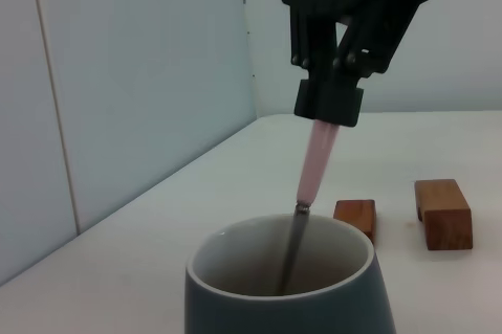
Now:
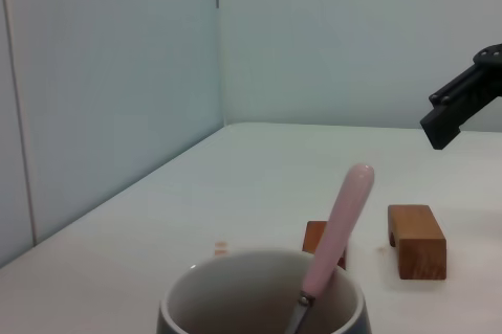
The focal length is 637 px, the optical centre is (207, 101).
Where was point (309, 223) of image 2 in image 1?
[339, 202]
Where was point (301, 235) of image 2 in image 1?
[331, 213]
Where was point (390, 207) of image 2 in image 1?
[417, 183]
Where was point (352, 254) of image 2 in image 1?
[380, 229]
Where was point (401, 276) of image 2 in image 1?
[429, 248]
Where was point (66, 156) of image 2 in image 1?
[104, 150]
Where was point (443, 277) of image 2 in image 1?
[470, 247]
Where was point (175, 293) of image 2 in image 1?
[201, 255]
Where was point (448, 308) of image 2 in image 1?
[473, 274]
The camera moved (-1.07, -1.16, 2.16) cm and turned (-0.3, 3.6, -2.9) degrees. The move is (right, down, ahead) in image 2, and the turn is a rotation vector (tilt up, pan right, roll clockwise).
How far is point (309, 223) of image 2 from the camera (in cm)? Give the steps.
Match in image 1: (339, 202)
Lens distortion: small
Without the rotation = (339, 202) rotated by (0.3, -3.6, 2.9) degrees = (293, 203)
Parallax in y = 203 - 223 = -20 px
Pixels from centre = 203 - 101 = 102 px
Depth = (focal length × move down - pixels from centre × move ahead) / parallax = (637 × (-1.16) - 102 × 2.16) / (-20) = (-738.92 - 220.32) / (-20) = -959.24 / (-20) = 48.0 cm
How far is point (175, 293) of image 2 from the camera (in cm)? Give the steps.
Match in image 1: (201, 255)
Lens distortion: small
Without the rotation = (201, 255) rotated by (0.3, -3.6, 2.9) degrees = (153, 250)
Parallax in y = 250 - 293 = -43 px
Pixels from centre = 250 - 101 = 149 px
Depth = (focal length × move down - pixels from centre × move ahead) / parallax = (637 × (-1.16) - 149 × 2.16) / (-43) = (-738.92 - 321.84) / (-43) = -1060.76 / (-43) = 24.7 cm
